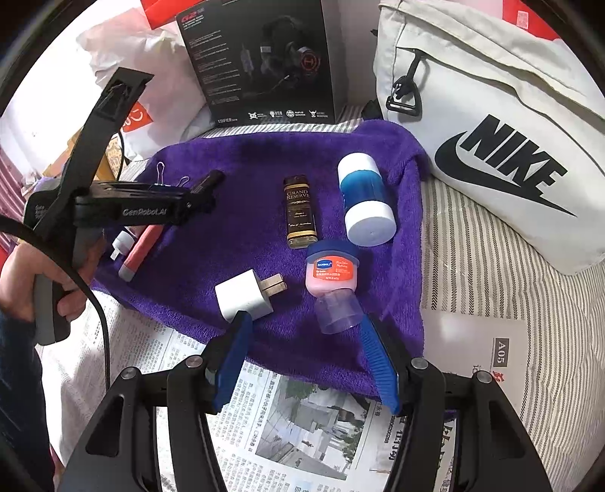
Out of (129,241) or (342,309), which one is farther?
(129,241)

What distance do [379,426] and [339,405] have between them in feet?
0.10

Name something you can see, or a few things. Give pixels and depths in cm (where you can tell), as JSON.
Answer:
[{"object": "small clear jar", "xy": [338, 310]}, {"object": "pink jar", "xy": [331, 273], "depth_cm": 14.4}, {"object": "white Nike bag", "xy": [492, 133]}, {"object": "blue-white cylinder", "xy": [365, 197], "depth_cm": 15.4}, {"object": "brown bottle", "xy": [300, 212], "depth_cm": 18.6}, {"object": "white plug", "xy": [246, 299], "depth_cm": 13.4}]

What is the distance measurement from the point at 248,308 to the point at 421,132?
20.5cm

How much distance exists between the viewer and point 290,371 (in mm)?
105

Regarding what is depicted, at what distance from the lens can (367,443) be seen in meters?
0.10

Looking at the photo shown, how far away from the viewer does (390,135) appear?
189 mm

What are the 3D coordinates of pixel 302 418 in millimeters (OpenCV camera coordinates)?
(-3, 101, 120)

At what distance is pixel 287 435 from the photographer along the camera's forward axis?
0.11 m

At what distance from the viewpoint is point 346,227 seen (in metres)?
0.16

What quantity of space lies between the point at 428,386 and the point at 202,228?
21.7 centimetres

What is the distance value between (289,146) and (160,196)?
0.14 metres

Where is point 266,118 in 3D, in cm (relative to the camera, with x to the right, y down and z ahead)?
(-6.3, -21.3, 30.7)

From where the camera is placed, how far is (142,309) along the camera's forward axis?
13.5 centimetres

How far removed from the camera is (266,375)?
13.8 centimetres

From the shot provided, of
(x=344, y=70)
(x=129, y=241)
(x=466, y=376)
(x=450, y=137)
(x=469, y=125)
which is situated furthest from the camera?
(x=344, y=70)

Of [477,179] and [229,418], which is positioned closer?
[229,418]

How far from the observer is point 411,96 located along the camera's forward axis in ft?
0.51
